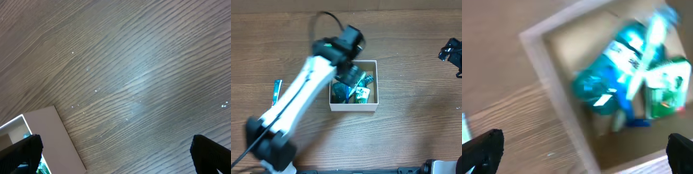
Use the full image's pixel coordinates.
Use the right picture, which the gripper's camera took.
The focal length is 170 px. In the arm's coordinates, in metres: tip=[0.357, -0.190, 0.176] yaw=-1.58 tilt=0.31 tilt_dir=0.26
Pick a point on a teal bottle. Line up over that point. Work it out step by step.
Teal bottle: at (608, 75)
Where the gripper would land: (592, 85)
Gap right in the picture ≈ 0.022 m
Gap up in the picture ≈ 0.015 m
Picture right, in the arm's axes = (cos(yaw), sin(yaw)) = (cos(-1.58), sin(-1.58)) = (-0.009, -1.000)
Picture up, in the arm's axes = (-sin(yaw), cos(yaw)) = (1.000, -0.009)
Move = gap right × picture right + gap up × picture up = 0.022 × (-0.009, -1.000) + 0.015 × (1.000, -0.009) = (0.015, -0.022) m
Goal = tip + move = (0.357, -0.190) + (0.015, -0.022) = (0.372, -0.212) m
Length of the move = √(0.015² + (-0.022)²) = 0.027 m
Already lined up (within 0.02 m)? 0.027 ≥ 0.02, so no
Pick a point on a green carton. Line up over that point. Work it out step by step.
Green carton: at (668, 89)
Where the gripper would land: (592, 85)
Gap right in the picture ≈ 0.101 m
Gap up in the picture ≈ 0.000 m
Picture right, in the arm's axes = (cos(yaw), sin(yaw)) = (cos(-1.58), sin(-1.58)) = (-0.009, -1.000)
Picture up, in the arm's axes = (-sin(yaw), cos(yaw)) = (1.000, -0.009)
Move = gap right × picture right + gap up × picture up = 0.101 × (-0.009, -1.000) + 0.000 × (1.000, -0.009) = (-0.001, -0.101) m
Goal = tip + move = (0.357, -0.190) + (-0.001, -0.101) = (0.356, -0.291) m
Length of the move = √((-0.001)² + (-0.101)²) = 0.101 m
Already lined up (within 0.02 m)? 0.101 ≥ 0.02, so no
